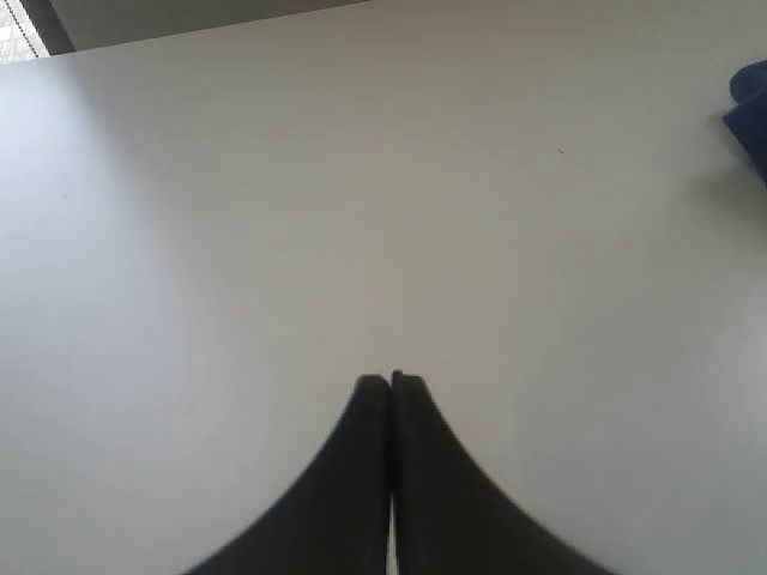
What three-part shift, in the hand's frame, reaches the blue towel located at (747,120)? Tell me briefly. 20.1 cm to the right, 2.9 cm up and 23.6 cm forward.
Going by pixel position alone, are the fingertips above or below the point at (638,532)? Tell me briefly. In the picture, the fingertips are above the point at (638,532).
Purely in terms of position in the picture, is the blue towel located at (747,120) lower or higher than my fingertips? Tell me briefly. In the picture, the blue towel located at (747,120) appears higher than the fingertips.
